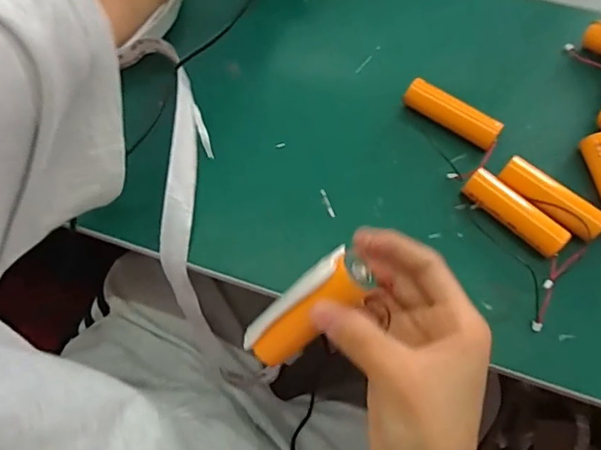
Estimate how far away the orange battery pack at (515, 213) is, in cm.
34.0
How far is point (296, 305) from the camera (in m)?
0.233
